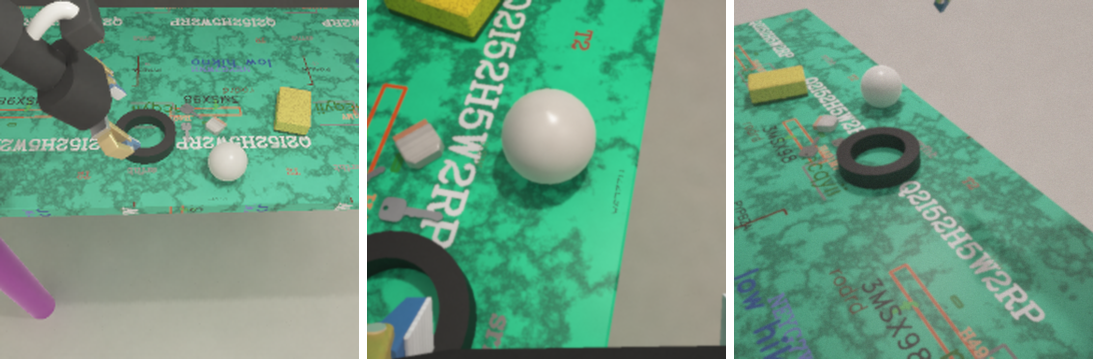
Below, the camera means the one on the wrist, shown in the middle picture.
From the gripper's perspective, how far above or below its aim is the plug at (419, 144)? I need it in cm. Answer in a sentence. Go 2.8 cm up.
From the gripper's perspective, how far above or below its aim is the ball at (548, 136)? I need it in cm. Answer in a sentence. Go 3.8 cm up.
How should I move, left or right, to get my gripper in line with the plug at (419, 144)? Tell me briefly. From what I can see, left.
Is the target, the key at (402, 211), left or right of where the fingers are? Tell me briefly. Confirmed: left.
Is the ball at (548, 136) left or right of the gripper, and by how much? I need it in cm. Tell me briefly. Roughly 0.3 cm to the left for the ball at (548, 136).
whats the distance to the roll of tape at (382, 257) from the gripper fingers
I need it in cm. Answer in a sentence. That's about 23.0 cm.
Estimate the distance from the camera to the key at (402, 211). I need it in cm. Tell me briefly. About 36.4 cm.
